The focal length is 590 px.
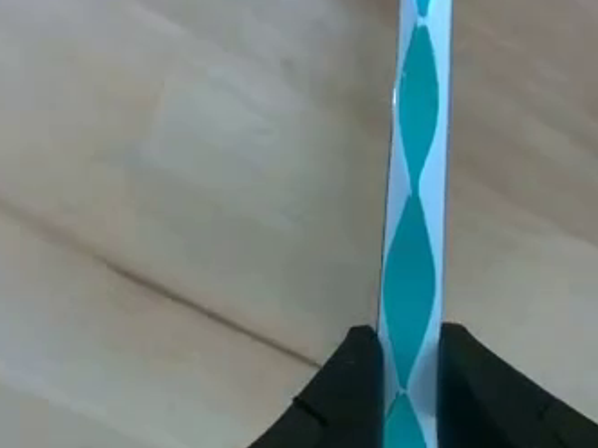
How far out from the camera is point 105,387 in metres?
0.14

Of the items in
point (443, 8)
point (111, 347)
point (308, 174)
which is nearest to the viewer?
point (443, 8)

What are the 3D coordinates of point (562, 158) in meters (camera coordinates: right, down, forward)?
(0.051, -0.013, 0.109)

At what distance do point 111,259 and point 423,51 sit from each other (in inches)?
3.09

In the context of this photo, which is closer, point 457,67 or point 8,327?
point 457,67

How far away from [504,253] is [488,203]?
0.01m

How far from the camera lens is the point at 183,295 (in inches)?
5.11

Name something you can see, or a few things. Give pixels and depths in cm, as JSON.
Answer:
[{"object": "slim teal-and-white stick", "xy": [418, 152], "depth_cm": 9.1}]

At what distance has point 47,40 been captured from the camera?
11.6 centimetres

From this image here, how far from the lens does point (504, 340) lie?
0.12 meters

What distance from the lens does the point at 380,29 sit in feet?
0.35

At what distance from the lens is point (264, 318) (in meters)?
0.13

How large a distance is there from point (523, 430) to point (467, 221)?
2.30 inches

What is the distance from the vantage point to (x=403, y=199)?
9.2cm

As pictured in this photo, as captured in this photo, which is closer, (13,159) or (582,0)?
(582,0)

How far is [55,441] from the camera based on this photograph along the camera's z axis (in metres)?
0.15

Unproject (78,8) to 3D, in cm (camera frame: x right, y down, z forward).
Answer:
(-3.9, -3.9, 11.3)

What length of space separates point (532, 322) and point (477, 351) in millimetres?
38
